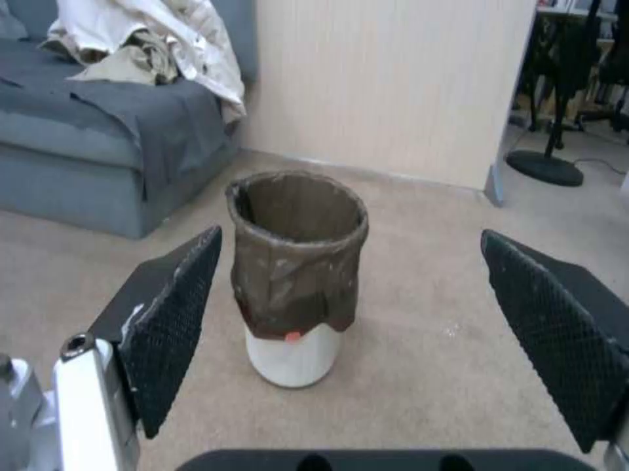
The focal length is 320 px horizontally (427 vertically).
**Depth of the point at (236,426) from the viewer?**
0.519 m

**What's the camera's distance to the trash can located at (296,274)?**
0.482 m

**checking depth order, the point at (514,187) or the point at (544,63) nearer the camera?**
The point at (514,187)

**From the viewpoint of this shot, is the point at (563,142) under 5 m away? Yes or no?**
Yes

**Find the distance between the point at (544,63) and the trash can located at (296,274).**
2.407 m

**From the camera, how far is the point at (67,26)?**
1.086 m

